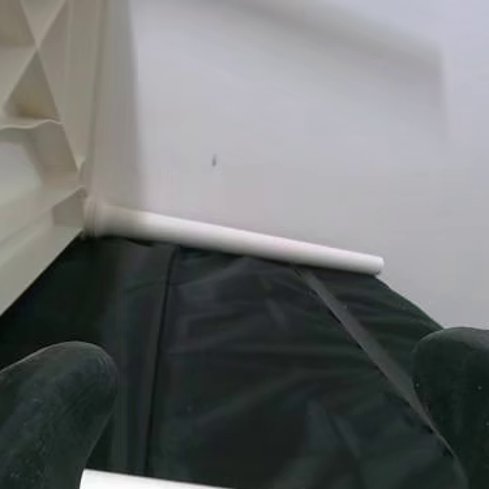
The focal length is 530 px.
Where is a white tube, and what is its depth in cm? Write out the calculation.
Location: (104, 218)
Opposite edges: (85, 216), (381, 258)
Span in pixels = √((381 - 85)² + (258 - 216)²) = 299 px
True span ≈ 36.3 cm
Depth = focal length × true span / span in pixels = 530 × 36.3 / 299 = 64.3 cm
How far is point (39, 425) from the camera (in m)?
0.07
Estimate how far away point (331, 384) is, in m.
0.36
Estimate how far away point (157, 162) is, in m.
0.63
